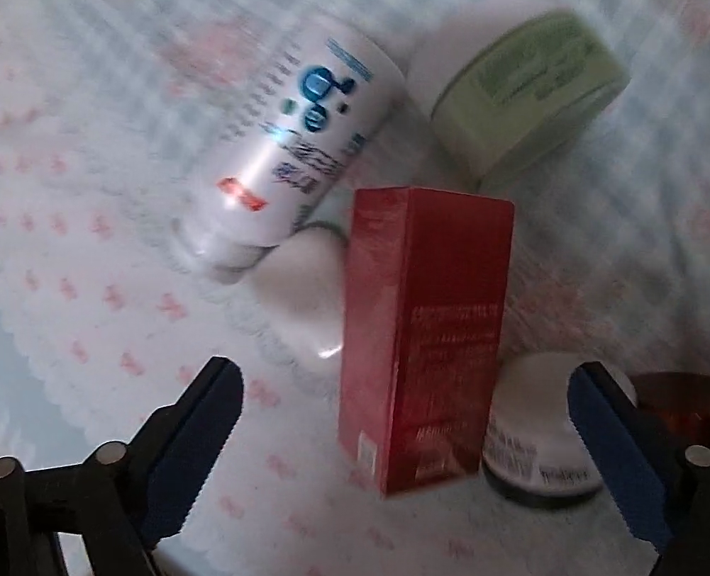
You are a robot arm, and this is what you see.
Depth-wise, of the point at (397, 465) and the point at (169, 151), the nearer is the point at (397, 465).
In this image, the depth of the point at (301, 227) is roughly 0.17 metres.
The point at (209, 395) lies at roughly 0.09 metres from the camera.
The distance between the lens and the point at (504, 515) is 0.17 metres.
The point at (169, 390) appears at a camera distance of 0.20 metres.
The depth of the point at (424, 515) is 0.18 metres.
